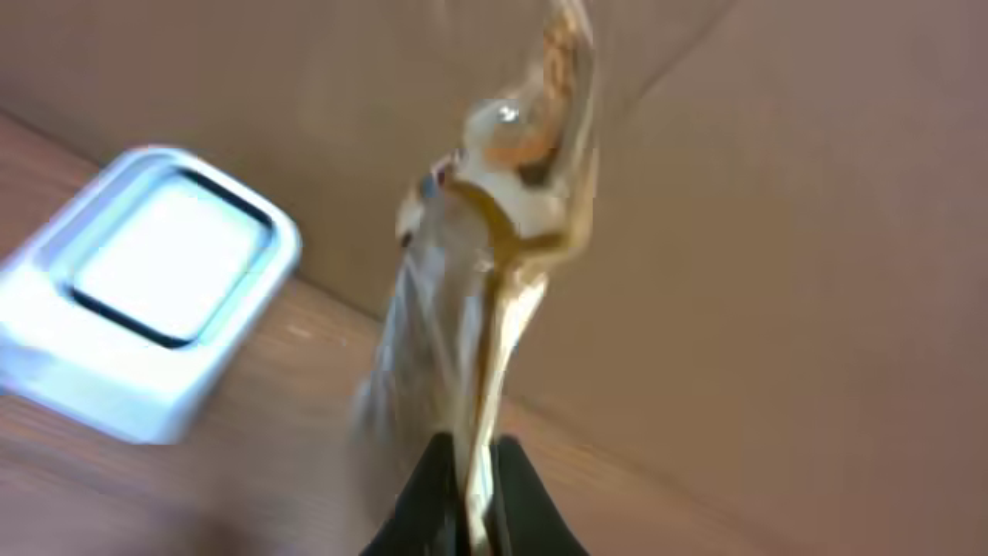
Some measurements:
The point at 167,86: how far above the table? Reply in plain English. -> Relative to the table, the height of the point at 167,86 is 3.6 inches.
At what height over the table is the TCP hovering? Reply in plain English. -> The fingertips are 9.1 inches off the table.
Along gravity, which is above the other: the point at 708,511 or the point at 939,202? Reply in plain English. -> Of the point at 708,511 and the point at 939,202, the point at 939,202 is higher.
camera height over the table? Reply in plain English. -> The camera is 12.3 inches above the table.
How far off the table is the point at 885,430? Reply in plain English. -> The point at 885,430 is 6.4 inches above the table.
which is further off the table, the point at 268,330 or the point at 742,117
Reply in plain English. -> The one that's higher is the point at 742,117.
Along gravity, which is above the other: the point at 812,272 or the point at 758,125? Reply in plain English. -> Of the point at 812,272 and the point at 758,125, the point at 758,125 is higher.
